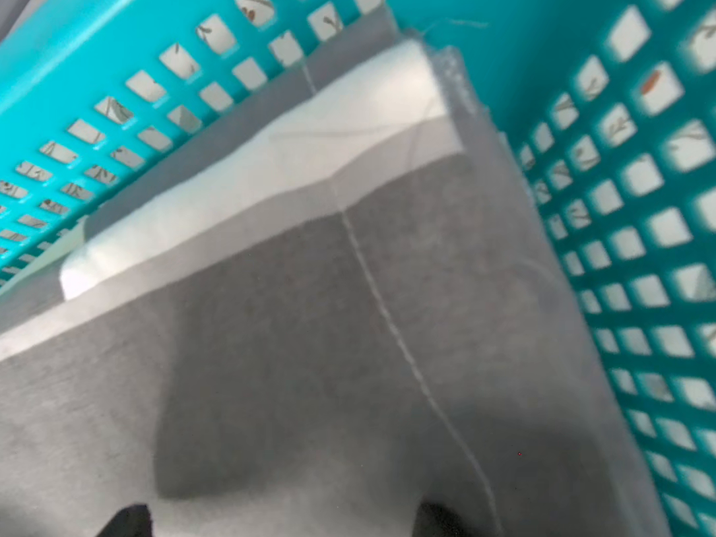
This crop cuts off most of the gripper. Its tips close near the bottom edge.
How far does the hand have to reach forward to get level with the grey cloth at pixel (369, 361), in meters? 0.010m from the fingertips.
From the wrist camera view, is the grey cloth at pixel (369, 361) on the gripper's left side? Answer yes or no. no
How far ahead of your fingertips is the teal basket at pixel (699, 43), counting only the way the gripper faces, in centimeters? That'd be 0.8cm.
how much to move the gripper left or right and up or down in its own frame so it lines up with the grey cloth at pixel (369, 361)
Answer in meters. The in-plane displacement from the gripper axis to the grey cloth at pixel (369, 361) amounts to 0.015m to the right and 0.035m up.
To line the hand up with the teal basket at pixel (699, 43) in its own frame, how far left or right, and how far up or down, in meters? The gripper should go 0.057m to the right and 0.088m up.
